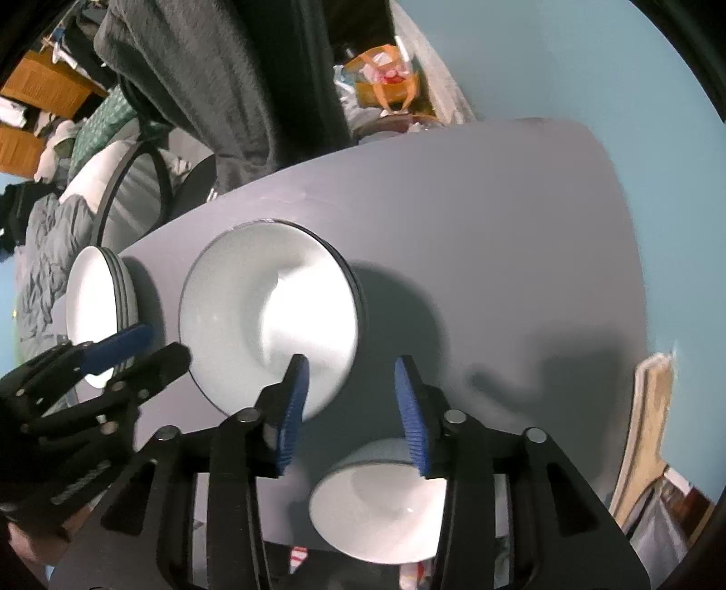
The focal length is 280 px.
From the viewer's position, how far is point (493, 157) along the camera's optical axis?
0.174 metres

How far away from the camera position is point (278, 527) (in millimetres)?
208

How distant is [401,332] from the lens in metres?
0.190

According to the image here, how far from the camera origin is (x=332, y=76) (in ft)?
0.571

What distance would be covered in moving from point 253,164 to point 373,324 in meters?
0.366

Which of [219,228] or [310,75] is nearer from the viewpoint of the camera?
[310,75]

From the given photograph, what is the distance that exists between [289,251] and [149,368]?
10.5cm

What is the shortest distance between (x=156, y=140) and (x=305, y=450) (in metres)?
1.539

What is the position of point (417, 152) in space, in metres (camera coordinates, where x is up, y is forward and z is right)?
(0.106, 0.187, 0.049)

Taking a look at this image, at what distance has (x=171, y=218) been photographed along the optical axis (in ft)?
1.614

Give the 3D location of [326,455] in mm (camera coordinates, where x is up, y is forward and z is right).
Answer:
(-132, 199, -21)

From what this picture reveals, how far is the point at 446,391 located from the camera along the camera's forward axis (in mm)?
183

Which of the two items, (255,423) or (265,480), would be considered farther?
(265,480)

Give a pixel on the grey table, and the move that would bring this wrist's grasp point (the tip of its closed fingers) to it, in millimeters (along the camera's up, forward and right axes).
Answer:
(499,236), offset (77, 46, 103)

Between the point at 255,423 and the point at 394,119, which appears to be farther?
the point at 394,119

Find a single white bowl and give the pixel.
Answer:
(377, 504)

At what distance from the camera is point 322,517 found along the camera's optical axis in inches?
5.75

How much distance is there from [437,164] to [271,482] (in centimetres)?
30.7

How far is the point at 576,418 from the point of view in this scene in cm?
15.6
